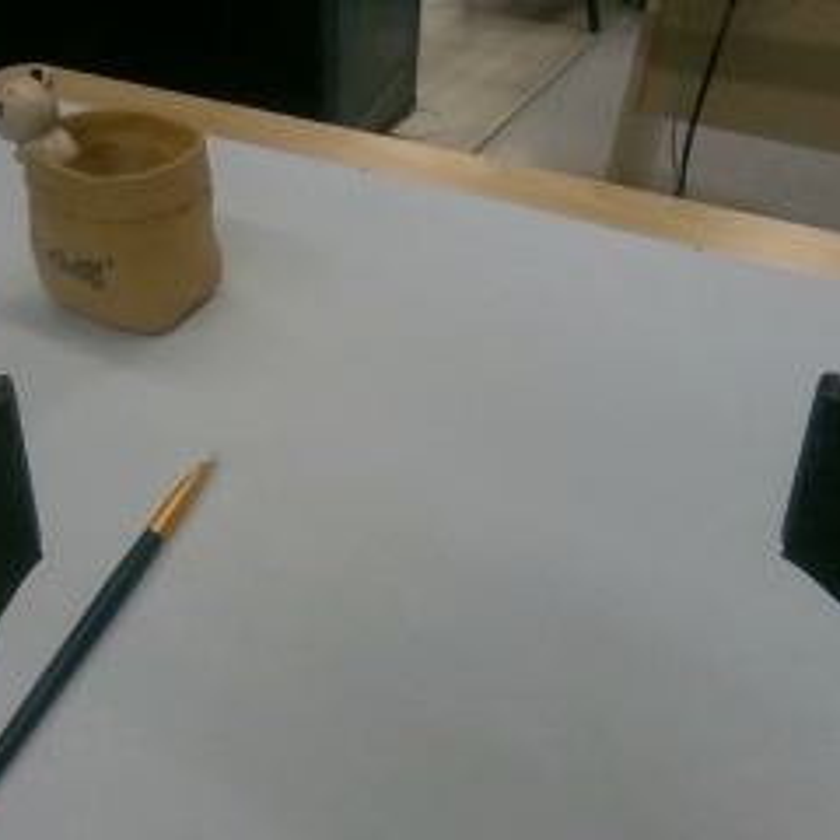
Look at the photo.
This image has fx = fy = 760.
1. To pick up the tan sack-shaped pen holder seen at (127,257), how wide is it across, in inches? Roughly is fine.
3 in
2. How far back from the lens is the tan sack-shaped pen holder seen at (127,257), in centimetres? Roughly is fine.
32 cm
